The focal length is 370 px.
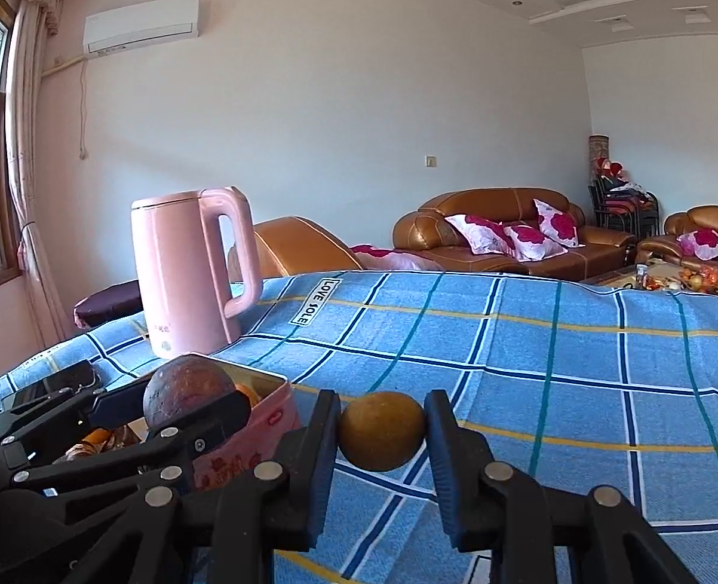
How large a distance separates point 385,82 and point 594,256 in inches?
82.37

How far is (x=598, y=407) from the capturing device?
0.25m

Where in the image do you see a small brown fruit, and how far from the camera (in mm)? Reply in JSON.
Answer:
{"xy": [382, 430], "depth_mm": 104}

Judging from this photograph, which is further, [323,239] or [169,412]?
[323,239]

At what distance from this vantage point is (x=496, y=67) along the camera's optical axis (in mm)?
2853

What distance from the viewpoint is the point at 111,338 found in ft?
1.54

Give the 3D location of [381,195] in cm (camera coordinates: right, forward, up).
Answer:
(16.2, 266.6, 72.1)

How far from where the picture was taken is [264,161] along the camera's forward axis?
228.3 centimetres

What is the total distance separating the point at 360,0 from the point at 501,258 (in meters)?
2.29

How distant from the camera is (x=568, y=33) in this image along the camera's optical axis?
2949 millimetres

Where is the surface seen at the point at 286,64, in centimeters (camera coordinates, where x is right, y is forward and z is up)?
(-52.3, 216.8, 158.5)

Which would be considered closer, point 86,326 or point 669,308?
point 669,308

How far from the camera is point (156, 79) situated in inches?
72.32

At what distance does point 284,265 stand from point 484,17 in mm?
3311

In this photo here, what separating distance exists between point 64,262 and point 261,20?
210.4 cm

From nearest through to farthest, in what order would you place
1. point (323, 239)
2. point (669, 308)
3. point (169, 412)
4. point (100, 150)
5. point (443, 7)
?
point (169, 412), point (669, 308), point (323, 239), point (100, 150), point (443, 7)

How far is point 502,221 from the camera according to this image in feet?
8.84

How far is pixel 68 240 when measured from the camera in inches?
71.16
